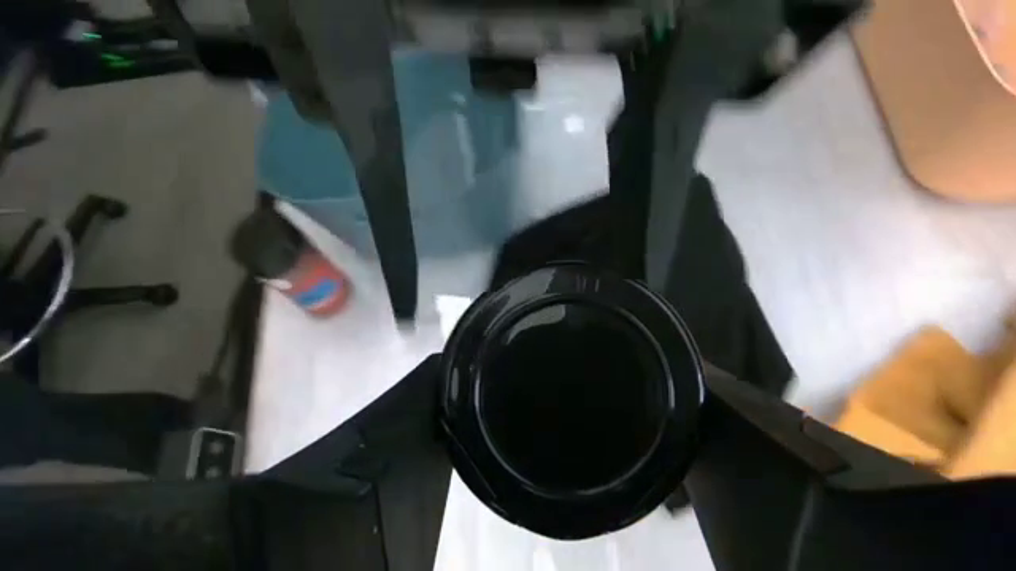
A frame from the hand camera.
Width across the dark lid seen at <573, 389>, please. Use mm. 41 millimeters
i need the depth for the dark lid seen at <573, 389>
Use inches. 3.2 inches
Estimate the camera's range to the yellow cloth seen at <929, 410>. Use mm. 350 millimeters
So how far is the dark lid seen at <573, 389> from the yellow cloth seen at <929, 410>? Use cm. 39.0 centimeters
